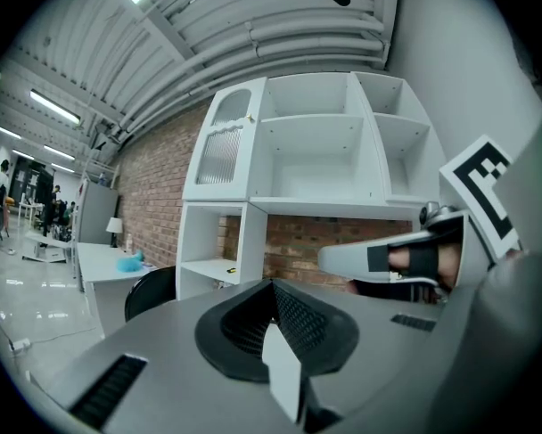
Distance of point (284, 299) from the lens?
0.091 m

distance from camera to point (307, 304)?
0.065 m

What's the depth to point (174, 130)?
1.154 m

